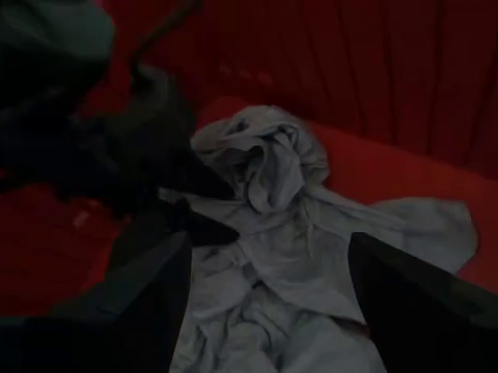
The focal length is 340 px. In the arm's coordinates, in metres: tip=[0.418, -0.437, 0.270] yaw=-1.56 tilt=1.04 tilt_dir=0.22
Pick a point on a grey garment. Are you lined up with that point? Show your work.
Grey garment: pixel (272, 290)
Where the gripper would land if lowered vertically: (334, 358)
Offset right in the image ≈ -0.045 m
Offset up in the image ≈ 0.057 m
Image right, in the arm's axes = (cos(yaw), sin(yaw)) = (cos(-1.56), sin(-1.56)) = (0.011, -1.000)
Image up, in the arm's axes = (-sin(yaw), cos(yaw)) = (1.000, 0.011)
Move = offset right × image right + offset up × image up = -0.045 × (0.011, -1.000) + 0.057 × (1.000, 0.011) = (0.057, 0.046) m
New position = tip + move = (0.418, -0.437) + (0.057, 0.046) = (0.475, -0.391) m
Distance to move = √(0.057² + 0.046²) = 0.073 m
Lined up (within 0.02 m)? 0.073 ≥ 0.02, so no
